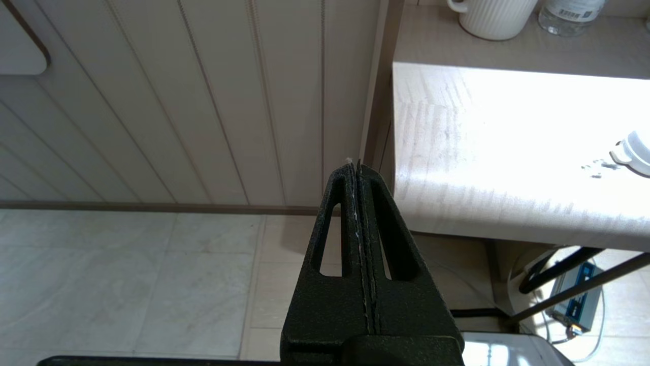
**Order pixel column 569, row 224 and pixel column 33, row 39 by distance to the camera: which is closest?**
pixel column 569, row 224

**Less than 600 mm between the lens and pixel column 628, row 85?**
yep

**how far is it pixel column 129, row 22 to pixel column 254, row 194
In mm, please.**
about 495 mm

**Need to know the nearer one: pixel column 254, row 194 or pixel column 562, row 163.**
pixel column 562, row 163

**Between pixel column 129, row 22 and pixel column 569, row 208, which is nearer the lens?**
pixel column 569, row 208

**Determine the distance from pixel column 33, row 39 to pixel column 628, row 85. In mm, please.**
about 872 mm

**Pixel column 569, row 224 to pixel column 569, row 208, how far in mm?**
about 16 mm

